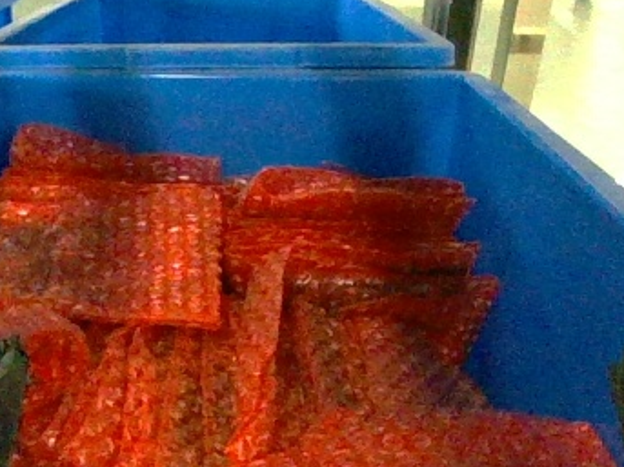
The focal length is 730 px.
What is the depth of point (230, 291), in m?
0.399
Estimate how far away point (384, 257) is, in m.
0.412
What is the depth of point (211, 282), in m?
0.374
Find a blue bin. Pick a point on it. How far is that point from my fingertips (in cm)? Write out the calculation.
Where the fingertips would meet: pixel (314, 358), depth ≈ 10.1 cm
Blue bin: pixel (312, 24), depth ≈ 95.5 cm
Forward = object depth - fingertip depth = 95.5 - 10.1 = 85.4 cm
Right of the fingertips ≈ 7.3 cm
Down from the fingertips ≈ -24.4 cm
Distance = sqrt(forward^2 + right^2 + down^2) = sqrt(85.4^2 + 7.3^2 + (-24.4)^2) = 89.1 cm
